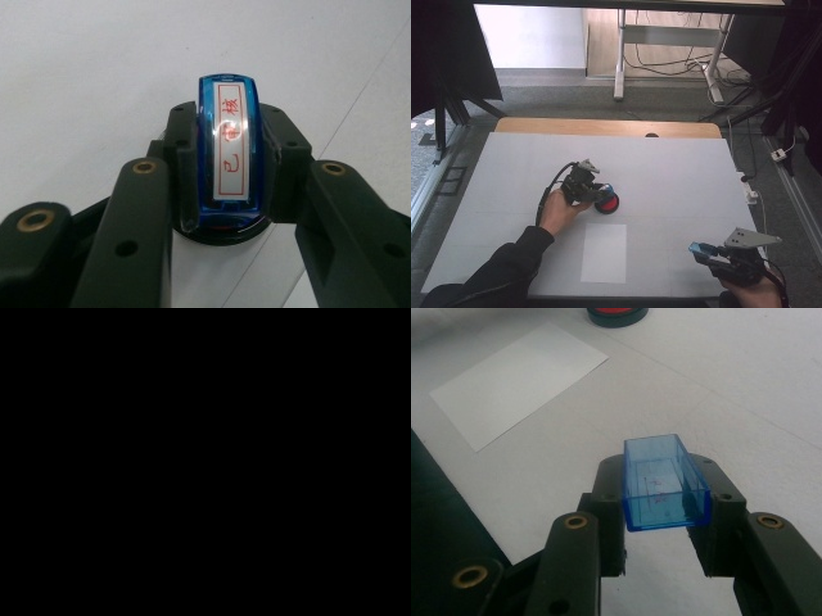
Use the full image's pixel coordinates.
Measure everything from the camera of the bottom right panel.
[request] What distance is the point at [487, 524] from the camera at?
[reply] Around 198mm.
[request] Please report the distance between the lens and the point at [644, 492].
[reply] Around 81mm.
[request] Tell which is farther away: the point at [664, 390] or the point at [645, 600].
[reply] The point at [664, 390].
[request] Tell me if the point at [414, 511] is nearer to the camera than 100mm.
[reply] No.
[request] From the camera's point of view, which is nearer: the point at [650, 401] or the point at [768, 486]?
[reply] The point at [768, 486].
